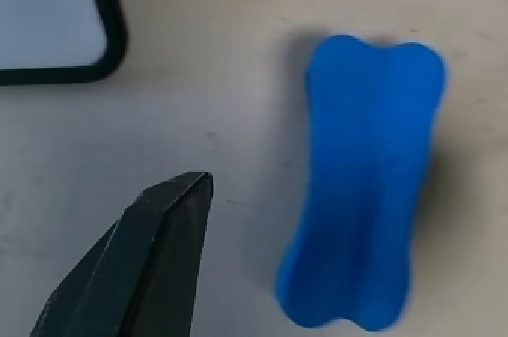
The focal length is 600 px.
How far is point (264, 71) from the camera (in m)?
0.157
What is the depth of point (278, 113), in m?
0.158
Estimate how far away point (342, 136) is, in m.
0.140
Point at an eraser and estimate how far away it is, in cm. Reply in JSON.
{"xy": [362, 181], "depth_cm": 14.0}
